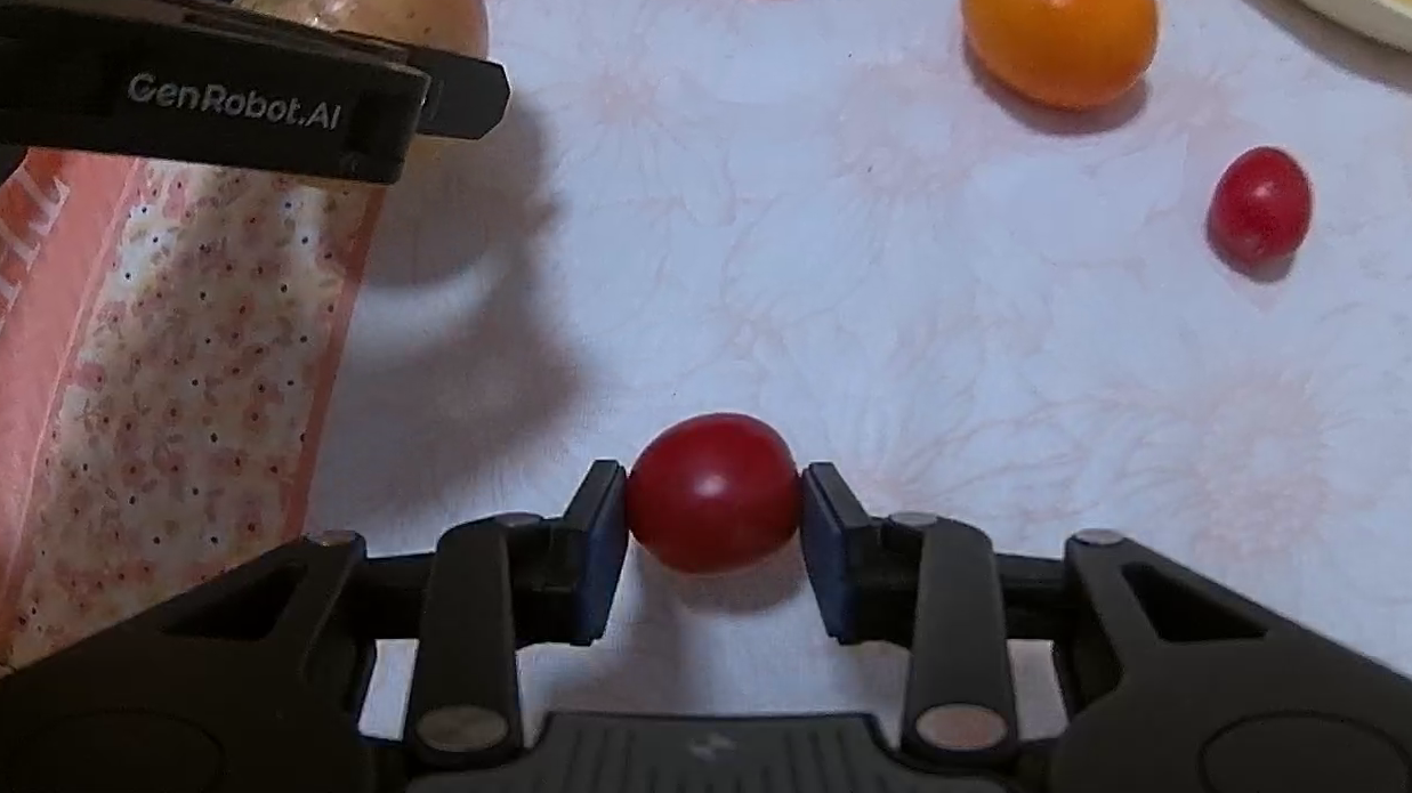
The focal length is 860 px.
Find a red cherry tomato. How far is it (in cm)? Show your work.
Location: (716, 493)
Endpoints: (701, 416), (725, 571)
Apparent size = sqrt((725 - 701)^2 + (571 - 416)^2) = 157 px
Physical size ≈ 2.7 cm
Distance from the camera = focal length * physical size / apparent size = 860 * 2.7 / 157 = 14.8 cm
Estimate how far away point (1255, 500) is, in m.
0.176
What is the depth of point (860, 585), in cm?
9.9
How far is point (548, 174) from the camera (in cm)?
24.0
